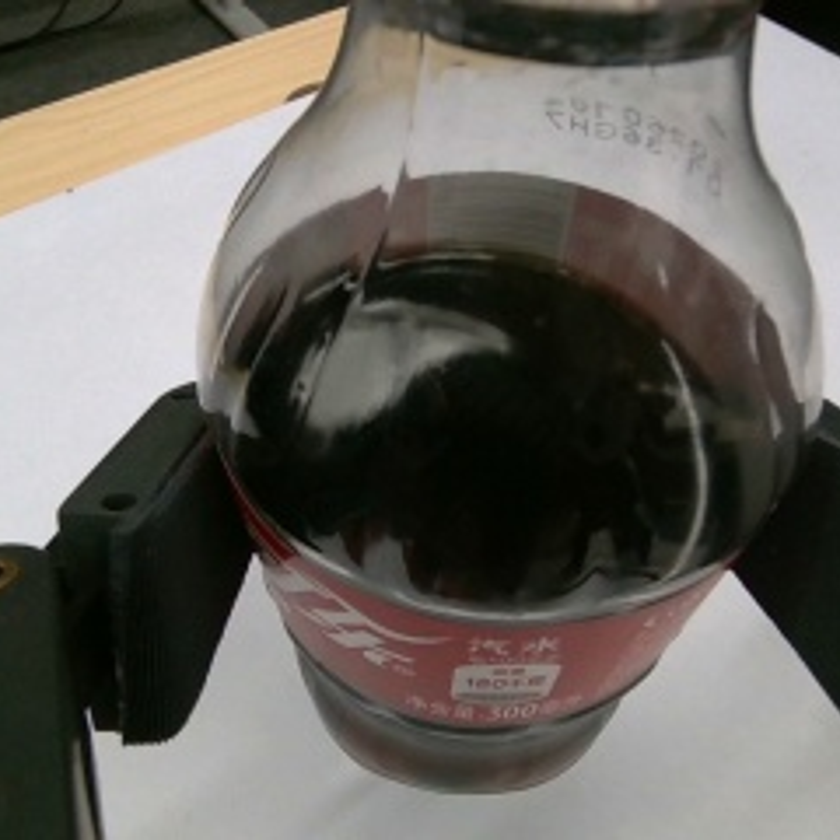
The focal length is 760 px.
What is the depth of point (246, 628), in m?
0.215
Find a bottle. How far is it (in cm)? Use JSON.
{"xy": [509, 358], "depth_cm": 6.6}
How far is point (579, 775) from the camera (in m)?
0.198
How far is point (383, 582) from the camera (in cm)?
7.1
